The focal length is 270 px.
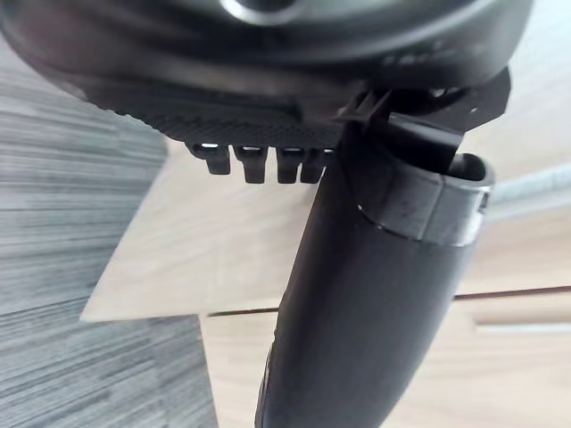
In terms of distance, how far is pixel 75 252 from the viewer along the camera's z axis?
21.42 inches

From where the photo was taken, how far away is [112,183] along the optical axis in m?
0.627

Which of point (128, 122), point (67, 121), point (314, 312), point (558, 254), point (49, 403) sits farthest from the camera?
point (128, 122)

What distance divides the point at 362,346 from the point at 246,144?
70mm

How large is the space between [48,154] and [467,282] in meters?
0.772

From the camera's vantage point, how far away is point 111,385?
539mm

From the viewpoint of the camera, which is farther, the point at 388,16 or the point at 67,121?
the point at 67,121

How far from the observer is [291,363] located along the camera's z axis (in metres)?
0.070

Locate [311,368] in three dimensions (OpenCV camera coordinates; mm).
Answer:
(4, 35, 66)

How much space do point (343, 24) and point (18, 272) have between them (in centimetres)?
67.7

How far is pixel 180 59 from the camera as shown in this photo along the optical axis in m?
0.041

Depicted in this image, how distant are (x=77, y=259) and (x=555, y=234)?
750 millimetres

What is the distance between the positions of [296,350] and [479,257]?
0.961 feet

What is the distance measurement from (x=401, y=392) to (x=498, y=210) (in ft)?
0.922

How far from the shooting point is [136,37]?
0.038 metres

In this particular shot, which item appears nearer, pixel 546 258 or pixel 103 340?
pixel 546 258

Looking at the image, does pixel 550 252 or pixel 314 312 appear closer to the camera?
pixel 314 312

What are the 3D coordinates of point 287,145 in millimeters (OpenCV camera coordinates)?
(-3, -27, 88)

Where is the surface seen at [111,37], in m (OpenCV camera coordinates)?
(-0.026, -0.027, 0.038)

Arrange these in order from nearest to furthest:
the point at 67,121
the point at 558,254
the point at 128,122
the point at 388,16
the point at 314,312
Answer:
the point at 388,16 → the point at 314,312 → the point at 558,254 → the point at 67,121 → the point at 128,122

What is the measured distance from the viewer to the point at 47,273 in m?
0.506

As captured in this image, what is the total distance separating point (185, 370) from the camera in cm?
65.6

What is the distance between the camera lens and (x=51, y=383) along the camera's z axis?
0.473 m
